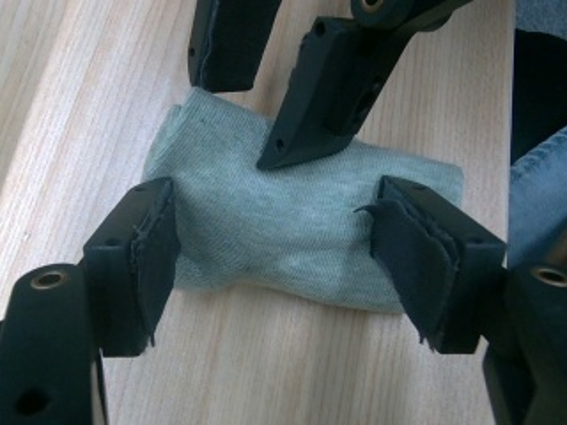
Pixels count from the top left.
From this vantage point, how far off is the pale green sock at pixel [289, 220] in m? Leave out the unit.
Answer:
0.093
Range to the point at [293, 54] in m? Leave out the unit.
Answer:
0.147
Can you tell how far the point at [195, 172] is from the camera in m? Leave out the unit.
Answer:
0.090
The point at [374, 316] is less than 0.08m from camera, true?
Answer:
No.
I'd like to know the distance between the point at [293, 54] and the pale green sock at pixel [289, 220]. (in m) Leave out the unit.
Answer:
0.082
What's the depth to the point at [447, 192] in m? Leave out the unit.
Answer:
0.102
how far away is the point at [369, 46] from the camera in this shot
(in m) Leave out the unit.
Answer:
0.088
